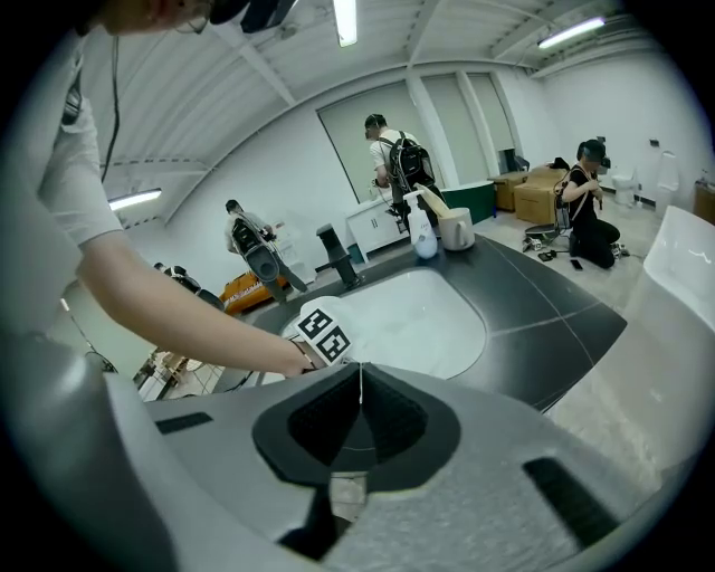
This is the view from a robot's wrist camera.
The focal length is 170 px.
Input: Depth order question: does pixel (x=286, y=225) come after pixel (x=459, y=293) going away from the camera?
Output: yes
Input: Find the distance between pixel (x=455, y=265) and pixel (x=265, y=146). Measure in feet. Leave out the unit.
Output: 11.4
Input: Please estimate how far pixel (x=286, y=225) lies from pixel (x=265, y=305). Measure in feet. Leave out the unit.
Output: 5.2
